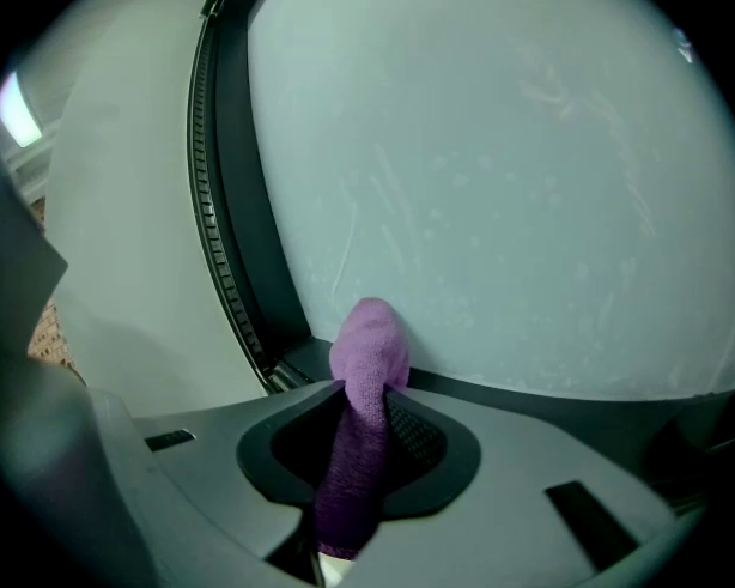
the spot at pixel (280, 321) further from lens than the purple cloth at pixel (368, 383)
Return a boolean.
Answer: true
the spot at pixel (477, 381) further from lens than the spot at pixel (421, 150)
Return a boolean.
Answer: true
the spot at pixel (360, 350) further from lens than the spot at pixel (268, 214)
Return a boolean.
Answer: false
the spot at pixel (351, 283) further from lens than the spot at pixel (435, 189)
Return a boolean.
Answer: true
